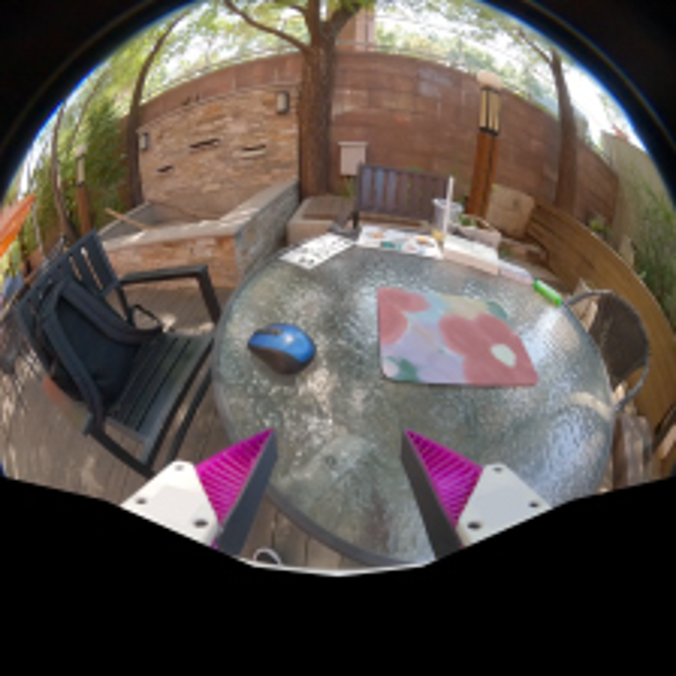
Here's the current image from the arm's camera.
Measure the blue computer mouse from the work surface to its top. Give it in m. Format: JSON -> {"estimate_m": 0.032}
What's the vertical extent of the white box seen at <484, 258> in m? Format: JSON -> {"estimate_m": 0.026}
